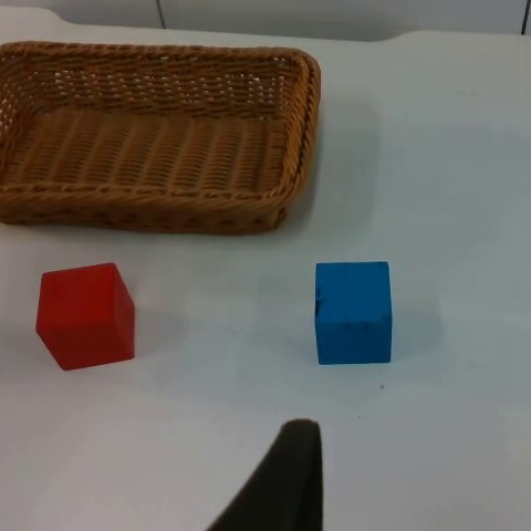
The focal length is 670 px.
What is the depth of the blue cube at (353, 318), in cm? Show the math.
True size ≈ 6.8 cm
Endpoints: (352, 263), (354, 363)
Size in pixels = √((354 - 352)² + (363 - 263)²) = 100 px
Distance = focal length × true size / size in pixels = 670 × 6.8 / 100 = 45.6 cm
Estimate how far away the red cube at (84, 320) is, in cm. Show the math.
True size ≈ 6.8 cm
Endpoints: (77, 268), (92, 367)
Size in pixels = √((92 - 77)² + (367 - 268)²) = 100 px
Distance = focal length × true size / size in pixels = 670 × 6.8 / 100 = 45.6 cm
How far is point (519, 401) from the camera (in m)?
0.438
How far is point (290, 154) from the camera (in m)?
0.517
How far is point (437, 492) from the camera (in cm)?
40.0
